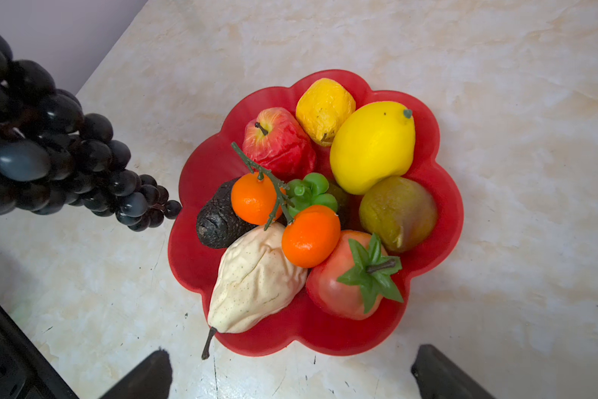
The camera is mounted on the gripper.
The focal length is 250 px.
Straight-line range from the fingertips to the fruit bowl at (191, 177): 0.23 m.
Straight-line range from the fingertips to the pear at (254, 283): 0.09 m.
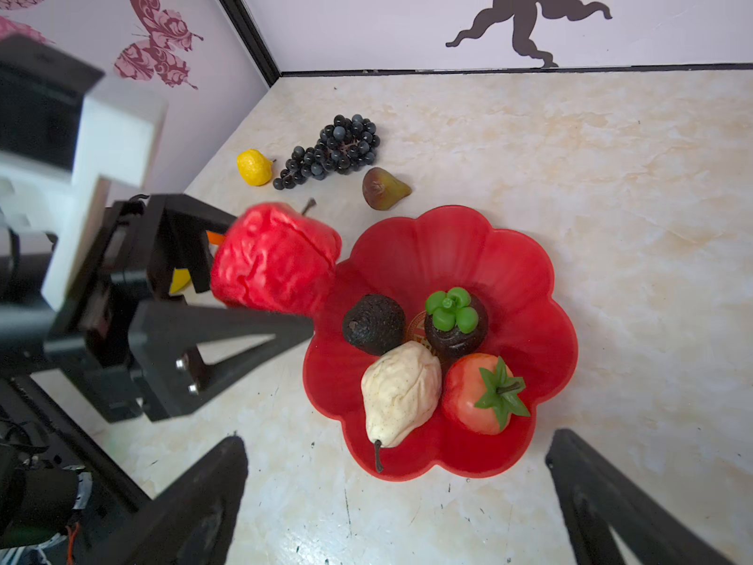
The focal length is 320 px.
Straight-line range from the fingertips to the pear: 0.17 m.
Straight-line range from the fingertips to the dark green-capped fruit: 0.20 m.
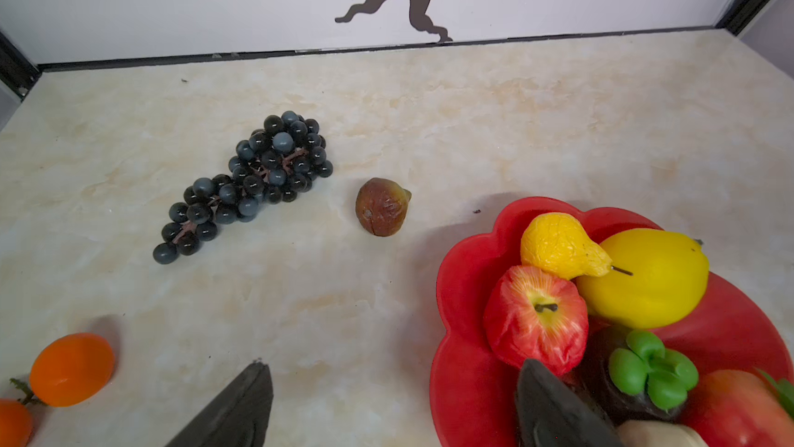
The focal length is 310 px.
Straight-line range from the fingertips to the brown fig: 0.19 m.
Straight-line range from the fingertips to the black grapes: 0.23 m.
